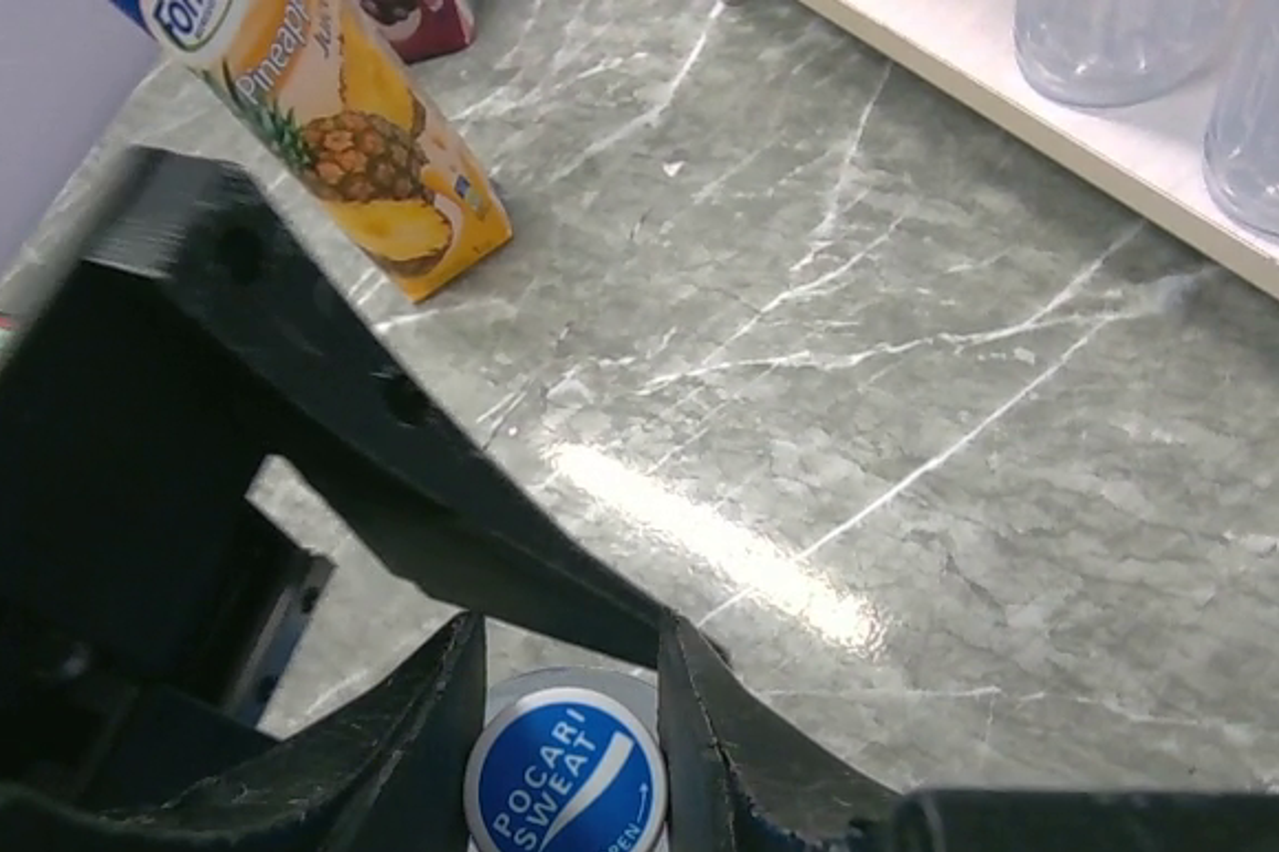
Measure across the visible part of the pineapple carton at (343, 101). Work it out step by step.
Actual size ≈ 6.8 cm
Opposite edges: (283, 161), (392, 54)
Size in the image = √((392 - 283)² + (161 - 54)²) = 153 px
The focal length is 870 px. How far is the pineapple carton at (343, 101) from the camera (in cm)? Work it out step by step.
Distance from the camera = focal length · actual size / size in the image = 870 · 6.8 / 153 = 38.7 cm
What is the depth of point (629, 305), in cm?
43.0
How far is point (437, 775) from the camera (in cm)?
10.6
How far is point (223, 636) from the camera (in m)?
0.163
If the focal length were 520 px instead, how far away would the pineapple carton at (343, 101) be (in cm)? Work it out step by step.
Distance from the camera = focal length · actual size / size in the image = 520 · 6.8 / 153 = 23.1 cm
